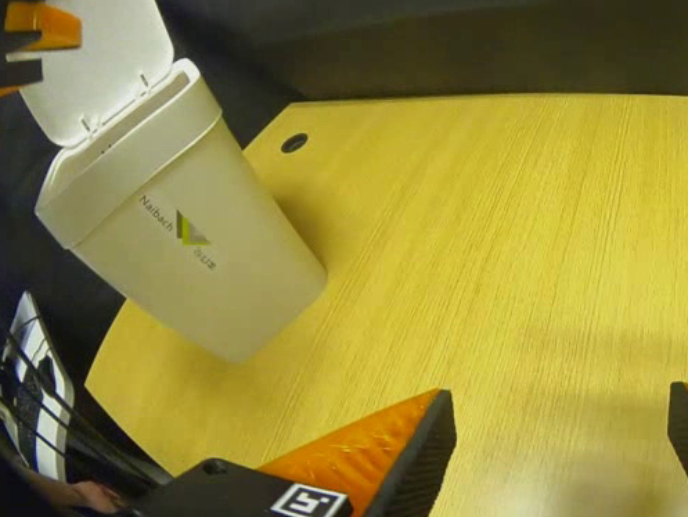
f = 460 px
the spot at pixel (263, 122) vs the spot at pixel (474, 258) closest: The spot at pixel (474, 258).
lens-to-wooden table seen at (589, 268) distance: 36.2 cm.
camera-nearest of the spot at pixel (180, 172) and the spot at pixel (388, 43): The spot at pixel (180, 172).
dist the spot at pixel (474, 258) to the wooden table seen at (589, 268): 11.6 cm.
